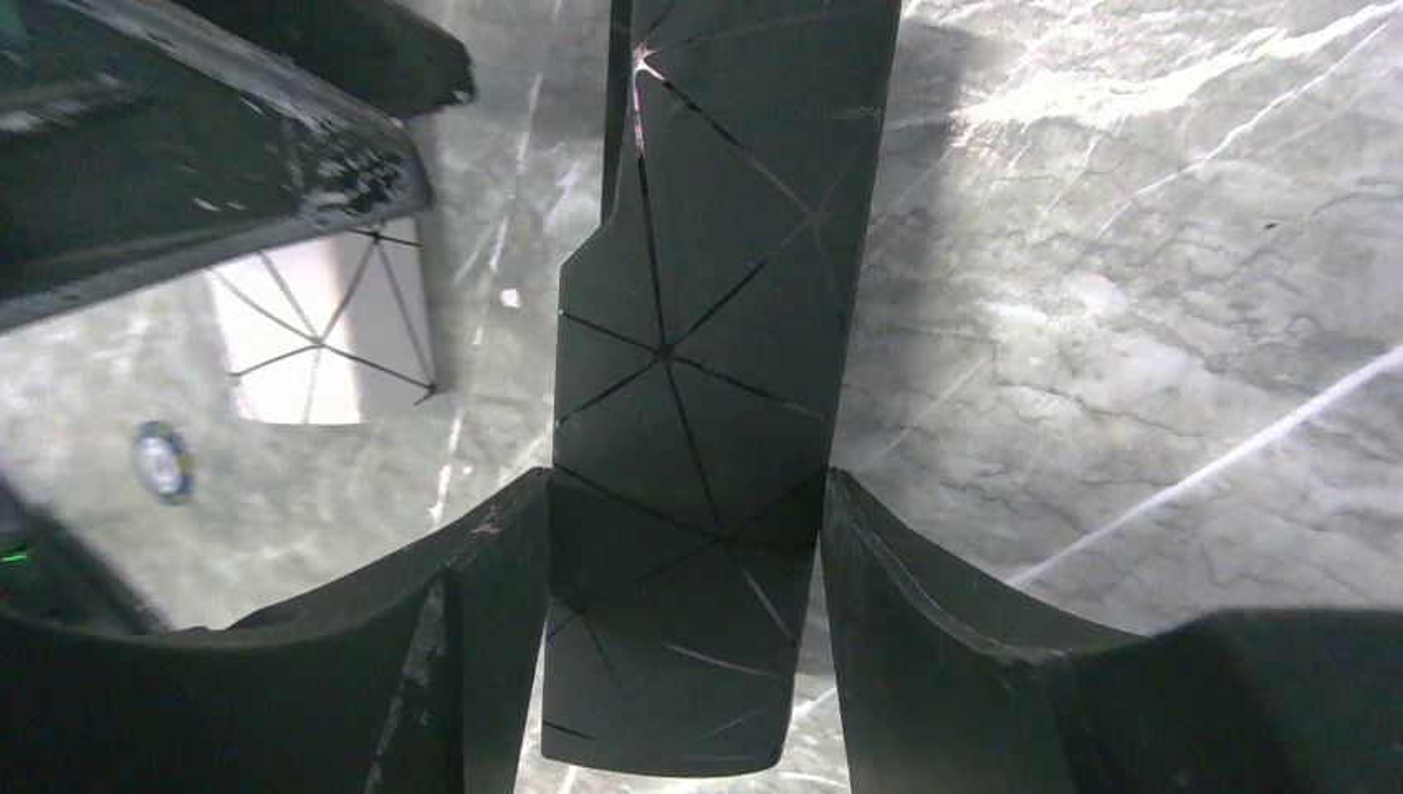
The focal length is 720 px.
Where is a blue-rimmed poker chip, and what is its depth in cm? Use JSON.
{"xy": [158, 447], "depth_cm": 32.1}
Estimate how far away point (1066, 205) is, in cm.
13.8
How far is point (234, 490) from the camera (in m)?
0.30
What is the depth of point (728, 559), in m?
0.14
